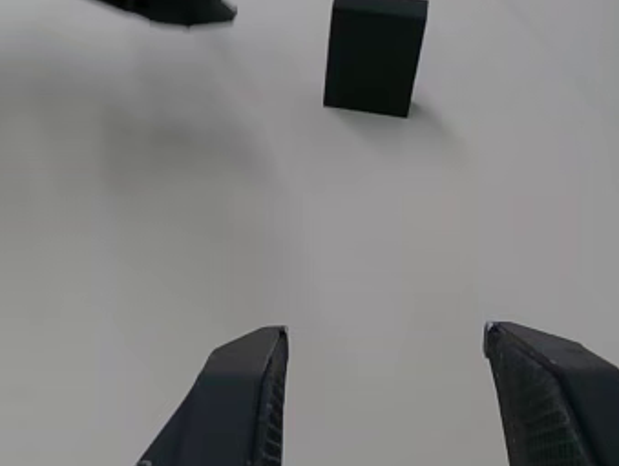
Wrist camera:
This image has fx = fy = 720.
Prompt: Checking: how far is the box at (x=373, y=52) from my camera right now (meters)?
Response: The depth is 0.344 meters.

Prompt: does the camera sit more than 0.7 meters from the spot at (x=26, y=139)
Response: No.

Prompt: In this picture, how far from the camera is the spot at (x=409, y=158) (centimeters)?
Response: I'd estimate 34.6 centimeters.

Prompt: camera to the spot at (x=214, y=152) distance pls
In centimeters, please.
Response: It's about 33.5 centimeters away.

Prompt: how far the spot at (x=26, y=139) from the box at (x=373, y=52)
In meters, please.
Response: Roughly 0.165 meters.

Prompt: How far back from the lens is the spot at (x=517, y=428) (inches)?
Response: About 3.4 inches from the camera.

